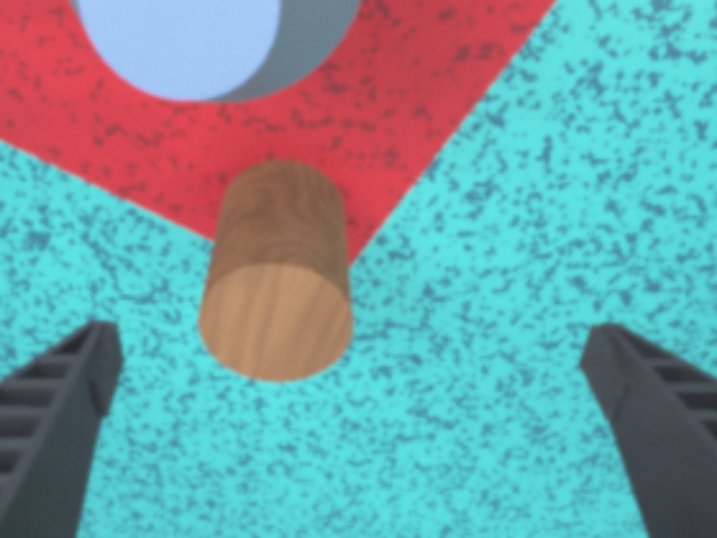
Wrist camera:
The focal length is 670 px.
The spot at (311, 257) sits 207 mm from the camera.
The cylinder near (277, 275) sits 202 mm from the camera.
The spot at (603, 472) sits 376 mm from the camera.
